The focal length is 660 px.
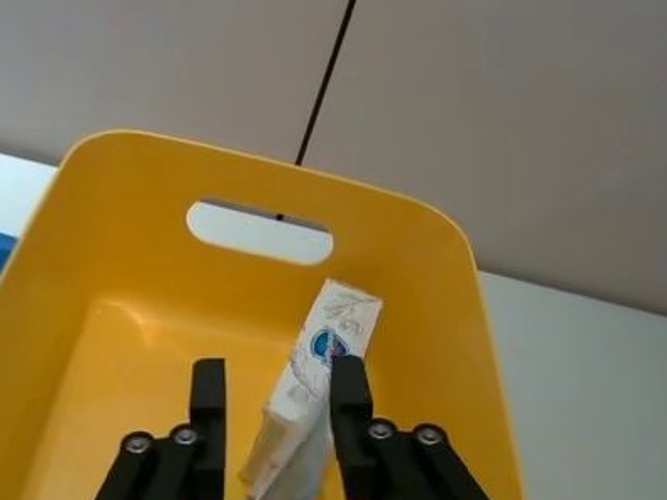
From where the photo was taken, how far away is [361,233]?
1.136 feet

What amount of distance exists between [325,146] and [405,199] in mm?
148

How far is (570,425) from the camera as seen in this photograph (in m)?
0.433

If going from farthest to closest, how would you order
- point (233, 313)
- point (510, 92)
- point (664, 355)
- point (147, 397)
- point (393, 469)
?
point (664, 355) → point (510, 92) → point (233, 313) → point (147, 397) → point (393, 469)

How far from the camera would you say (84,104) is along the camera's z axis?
1.445ft

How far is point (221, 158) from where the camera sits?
314mm

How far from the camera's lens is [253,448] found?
0.305 metres

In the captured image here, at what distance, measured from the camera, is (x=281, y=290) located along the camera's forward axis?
37.1cm

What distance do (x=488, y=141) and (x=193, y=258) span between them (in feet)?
0.731

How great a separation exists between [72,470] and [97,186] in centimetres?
13.7

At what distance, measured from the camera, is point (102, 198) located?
320 mm

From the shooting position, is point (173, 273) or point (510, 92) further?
point (510, 92)

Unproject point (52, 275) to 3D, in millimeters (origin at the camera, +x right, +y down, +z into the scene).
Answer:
(-130, 11, 293)

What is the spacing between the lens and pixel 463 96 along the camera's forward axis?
1.444 ft

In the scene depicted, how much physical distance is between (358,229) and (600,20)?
0.643 feet

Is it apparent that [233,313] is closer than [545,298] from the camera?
Yes

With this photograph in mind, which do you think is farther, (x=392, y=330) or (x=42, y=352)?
(x=392, y=330)

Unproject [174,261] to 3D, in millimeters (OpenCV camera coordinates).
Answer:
(-88, 6, 357)

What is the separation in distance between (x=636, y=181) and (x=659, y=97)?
6.4 centimetres

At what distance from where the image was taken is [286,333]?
0.391 metres

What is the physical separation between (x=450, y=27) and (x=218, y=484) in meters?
0.338

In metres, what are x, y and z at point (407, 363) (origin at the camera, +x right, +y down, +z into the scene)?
(0.037, 0.059, 0.344)

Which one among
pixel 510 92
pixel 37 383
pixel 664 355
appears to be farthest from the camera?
pixel 664 355
